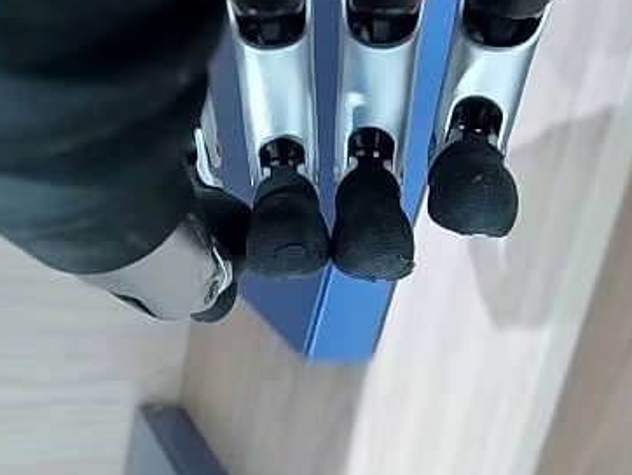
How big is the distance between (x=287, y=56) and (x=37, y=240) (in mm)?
70

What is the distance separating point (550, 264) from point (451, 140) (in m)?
0.127

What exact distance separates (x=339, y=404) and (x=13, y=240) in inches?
10.48

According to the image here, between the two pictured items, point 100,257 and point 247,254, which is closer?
point 100,257

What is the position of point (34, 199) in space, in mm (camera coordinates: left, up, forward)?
(31, 4, 58)

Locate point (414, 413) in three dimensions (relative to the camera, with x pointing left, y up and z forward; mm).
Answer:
(-48, -86, 272)

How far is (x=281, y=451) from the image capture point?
34.9 cm

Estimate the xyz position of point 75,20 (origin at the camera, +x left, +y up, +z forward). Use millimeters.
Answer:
(20, 18, 45)

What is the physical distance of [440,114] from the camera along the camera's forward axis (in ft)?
0.434

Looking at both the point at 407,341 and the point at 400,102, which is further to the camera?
the point at 407,341

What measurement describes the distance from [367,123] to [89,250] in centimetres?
7.9

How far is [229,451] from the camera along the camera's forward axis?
0.406 meters

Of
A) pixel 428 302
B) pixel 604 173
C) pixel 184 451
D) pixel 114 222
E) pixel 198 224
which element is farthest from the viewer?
pixel 184 451

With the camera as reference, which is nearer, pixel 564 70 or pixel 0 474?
pixel 564 70

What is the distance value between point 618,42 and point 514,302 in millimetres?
107

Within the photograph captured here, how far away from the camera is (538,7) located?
0.107 m

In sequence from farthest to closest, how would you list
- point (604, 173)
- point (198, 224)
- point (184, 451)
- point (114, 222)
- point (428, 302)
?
point (184, 451), point (428, 302), point (604, 173), point (198, 224), point (114, 222)

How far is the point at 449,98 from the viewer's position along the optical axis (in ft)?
0.421

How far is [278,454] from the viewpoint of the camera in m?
0.353

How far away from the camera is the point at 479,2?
0.343 feet

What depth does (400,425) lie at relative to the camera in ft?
0.907

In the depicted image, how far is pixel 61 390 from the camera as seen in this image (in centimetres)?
45.1

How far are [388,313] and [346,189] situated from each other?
16.6 centimetres
